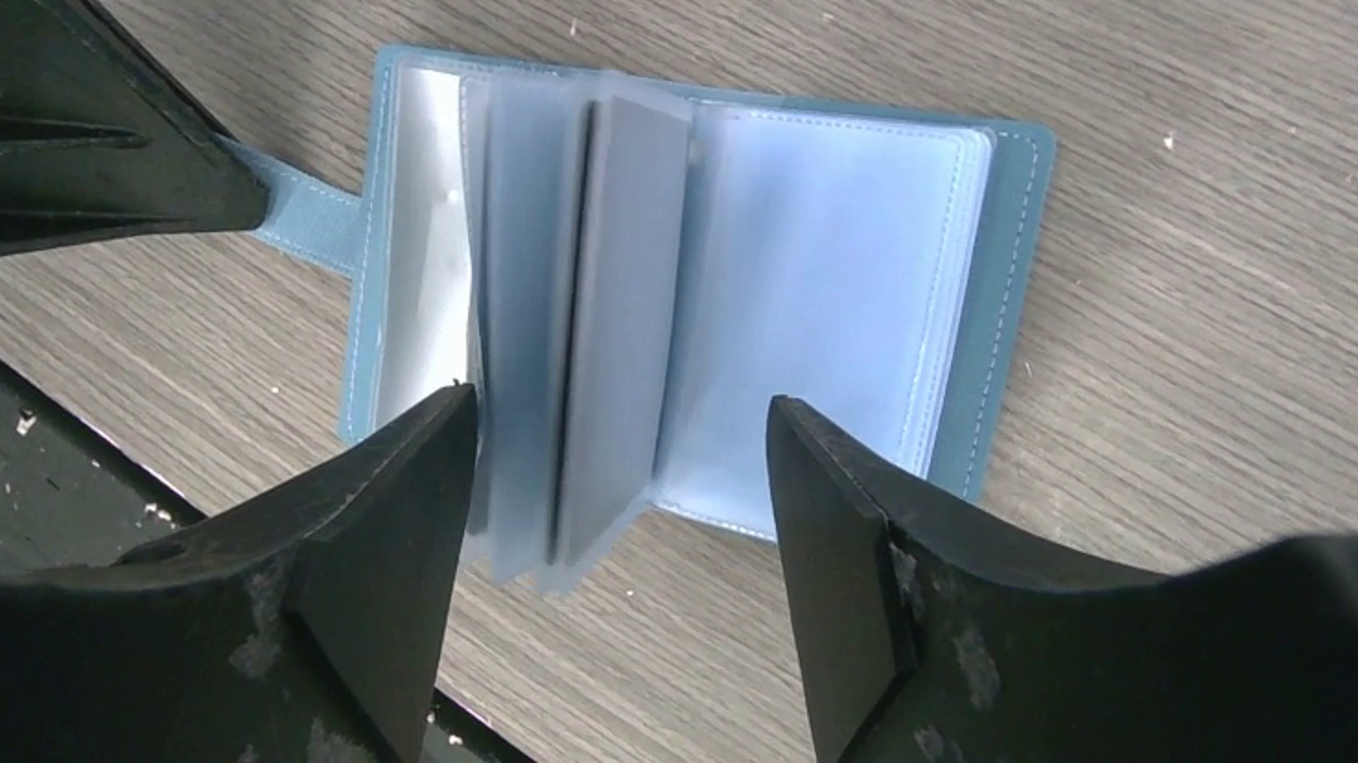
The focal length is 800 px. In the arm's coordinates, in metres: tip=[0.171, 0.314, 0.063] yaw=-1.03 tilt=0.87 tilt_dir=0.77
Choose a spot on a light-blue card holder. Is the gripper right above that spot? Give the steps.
Light-blue card holder: at (645, 251)
Going straight down, the gripper lands at: (622, 409)
Error right in the image ≈ 0.002 m
Error up in the image ≈ 0.030 m
Image right, in the arm's axes = (cos(yaw), sin(yaw)) = (cos(-1.03), sin(-1.03)) = (0.515, -0.857)
Image up, in the arm's axes = (-sin(yaw), cos(yaw)) = (0.857, 0.515)
Move = error right · image right + error up · image up = 0.002 · (0.515, -0.857) + 0.030 · (0.857, 0.515) = (0.027, 0.014) m
New position = tip + move = (0.171, 0.314) + (0.027, 0.014) = (0.198, 0.328) m
Length of the move = √(0.027² + 0.014²) = 0.030 m
Lined up (within 0.02 m)? 0.030 ≥ 0.02, so no
